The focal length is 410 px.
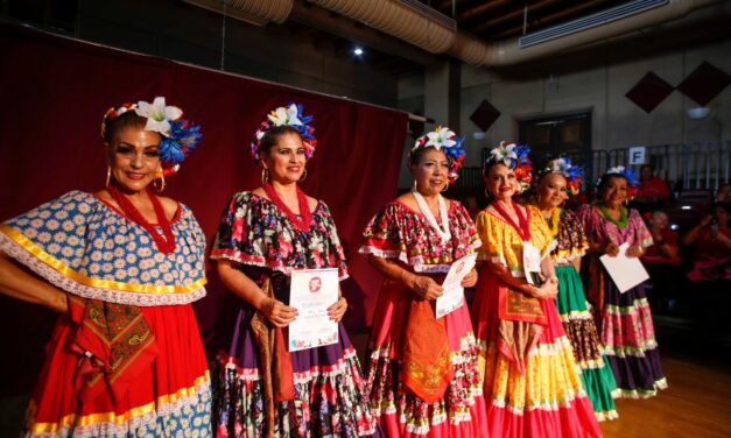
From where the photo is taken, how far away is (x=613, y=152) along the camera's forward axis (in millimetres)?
7746

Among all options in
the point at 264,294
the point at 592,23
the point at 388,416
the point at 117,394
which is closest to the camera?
the point at 117,394

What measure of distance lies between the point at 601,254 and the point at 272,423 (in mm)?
2737

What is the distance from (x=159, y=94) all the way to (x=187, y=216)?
64.3 inches

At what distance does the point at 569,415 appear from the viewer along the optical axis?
227cm

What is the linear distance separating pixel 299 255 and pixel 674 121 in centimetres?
817

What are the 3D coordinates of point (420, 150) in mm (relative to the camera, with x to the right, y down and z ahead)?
(293, -364, 2186)

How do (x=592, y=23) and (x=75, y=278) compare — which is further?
(x=592, y=23)

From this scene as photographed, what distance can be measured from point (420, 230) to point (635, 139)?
741cm

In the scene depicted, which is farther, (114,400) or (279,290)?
(279,290)

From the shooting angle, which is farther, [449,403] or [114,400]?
[449,403]

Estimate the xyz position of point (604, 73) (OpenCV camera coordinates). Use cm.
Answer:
(456, -277, 781)

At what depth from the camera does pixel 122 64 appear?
2570 mm

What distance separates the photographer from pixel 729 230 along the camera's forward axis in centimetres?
415

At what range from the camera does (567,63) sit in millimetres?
8180

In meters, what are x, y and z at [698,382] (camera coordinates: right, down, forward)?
(2.72, 1.34, 3.34)

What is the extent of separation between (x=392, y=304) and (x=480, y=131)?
7.94 m

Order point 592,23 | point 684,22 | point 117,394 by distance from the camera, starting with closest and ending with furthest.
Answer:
point 117,394 < point 592,23 < point 684,22

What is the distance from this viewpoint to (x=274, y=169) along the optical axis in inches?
69.3

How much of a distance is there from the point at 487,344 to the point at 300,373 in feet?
4.05

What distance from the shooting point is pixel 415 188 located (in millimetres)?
2207

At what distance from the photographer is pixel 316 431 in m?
1.66

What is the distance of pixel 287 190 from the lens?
1783 mm
